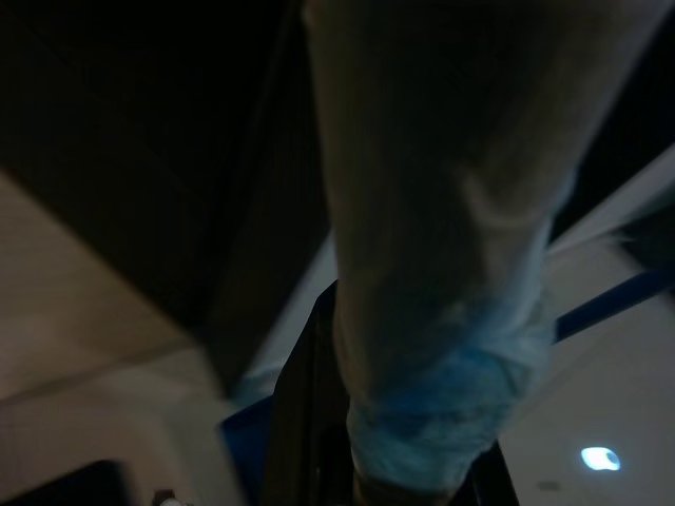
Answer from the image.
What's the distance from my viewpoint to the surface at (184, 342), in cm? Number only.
89.2

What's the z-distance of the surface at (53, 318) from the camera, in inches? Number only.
32.7

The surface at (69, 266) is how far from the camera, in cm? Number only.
88.8

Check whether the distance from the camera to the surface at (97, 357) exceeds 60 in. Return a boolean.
false

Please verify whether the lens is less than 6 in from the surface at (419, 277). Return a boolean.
true

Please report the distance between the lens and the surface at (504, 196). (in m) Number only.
0.065

